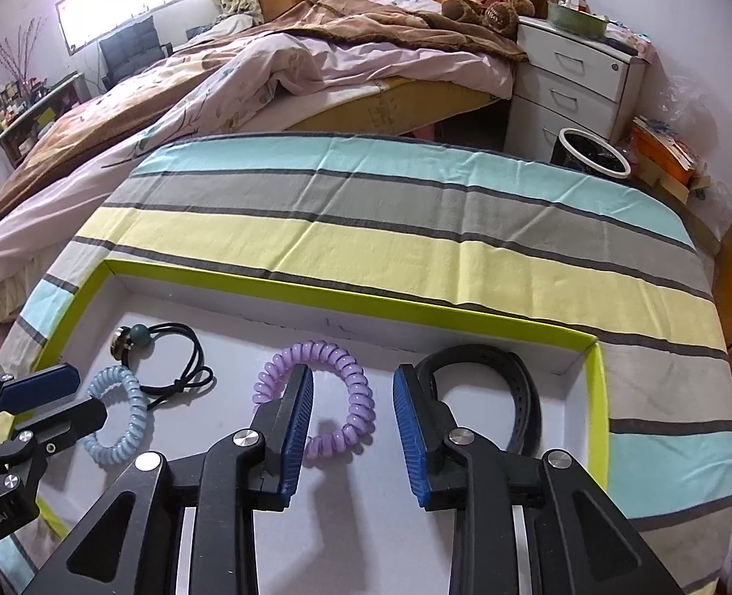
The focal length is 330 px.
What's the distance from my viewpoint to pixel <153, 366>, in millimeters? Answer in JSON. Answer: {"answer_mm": 153}
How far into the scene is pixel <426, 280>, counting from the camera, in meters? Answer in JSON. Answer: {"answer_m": 0.179}
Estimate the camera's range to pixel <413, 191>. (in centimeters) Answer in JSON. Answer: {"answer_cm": 22.3}
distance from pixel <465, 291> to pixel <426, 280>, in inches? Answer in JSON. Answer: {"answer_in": 0.9}
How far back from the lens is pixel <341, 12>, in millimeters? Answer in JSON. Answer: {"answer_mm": 1219}
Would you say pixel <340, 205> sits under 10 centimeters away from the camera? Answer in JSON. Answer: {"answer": false}
